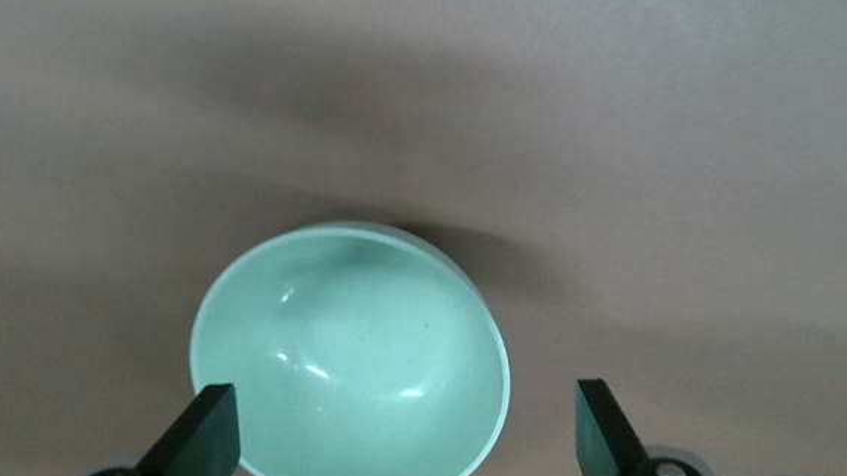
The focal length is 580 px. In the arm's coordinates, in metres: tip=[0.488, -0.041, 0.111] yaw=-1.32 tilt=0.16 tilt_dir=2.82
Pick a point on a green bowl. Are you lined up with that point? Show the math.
Green bowl: at (351, 372)
Going straight down, the gripper lands at: (442, 246)
Offset right in the image ~ -0.046 m
Offset up in the image ~ -0.066 m
Image right, in the arm's axes = (cos(yaw), sin(yaw)) = (cos(-1.32), sin(-1.32)) = (0.248, -0.969)
Image up, in the arm's axes = (-sin(yaw), cos(yaw)) = (0.969, 0.248)
Move = offset right * image right + offset up * image up = -0.046 * (0.248, -0.969) + (-0.066) * (0.969, 0.248) = (-0.075, 0.028) m
Target = tip + move = (0.488, -0.041) + (-0.075, 0.028) = (0.413, -0.013) m
Length of the move = sqrt((-0.075)**2 + 0.028**2) = 0.080 m
Lined up (within 0.02 m)? 0.080 >= 0.02, so no
